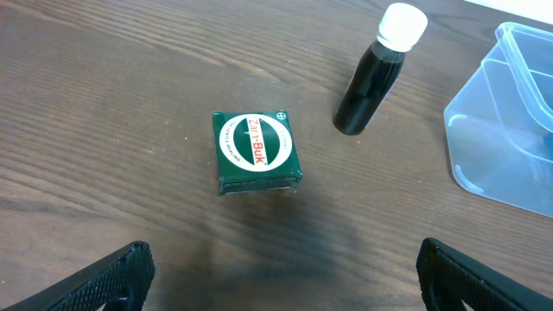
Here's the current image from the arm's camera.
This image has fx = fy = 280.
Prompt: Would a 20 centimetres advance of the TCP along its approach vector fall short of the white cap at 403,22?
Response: no

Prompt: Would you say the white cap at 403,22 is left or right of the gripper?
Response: right

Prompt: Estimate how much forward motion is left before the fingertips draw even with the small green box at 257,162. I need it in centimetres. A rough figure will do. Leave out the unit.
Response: 11

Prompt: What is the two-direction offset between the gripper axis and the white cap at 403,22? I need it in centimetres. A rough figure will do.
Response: 9 to the right, then 7 up

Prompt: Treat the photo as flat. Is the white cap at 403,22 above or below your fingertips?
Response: above

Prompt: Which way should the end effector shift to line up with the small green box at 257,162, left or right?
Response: left

